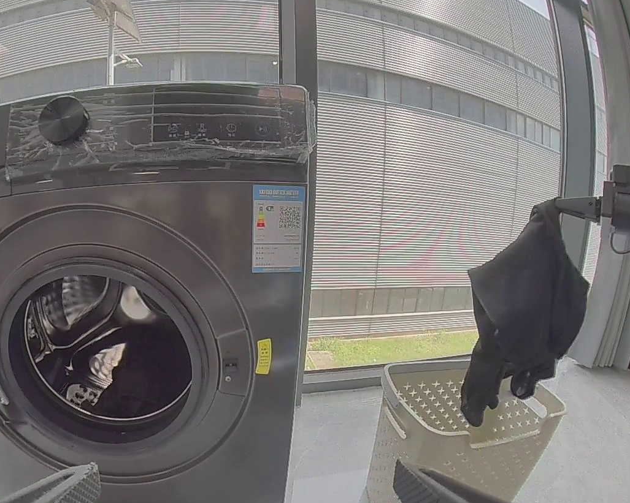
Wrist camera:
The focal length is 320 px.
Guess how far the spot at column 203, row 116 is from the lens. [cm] Roughly 34.5 centimetres
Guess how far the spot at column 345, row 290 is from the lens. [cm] Roughly 116.6 centimetres
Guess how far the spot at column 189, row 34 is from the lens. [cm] Roughly 88.3 centimetres
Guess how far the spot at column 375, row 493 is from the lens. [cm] Roughly 61.9 centimetres
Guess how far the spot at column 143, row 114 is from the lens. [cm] Roughly 32.2 centimetres
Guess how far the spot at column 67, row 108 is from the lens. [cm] Roughly 28.2 centimetres
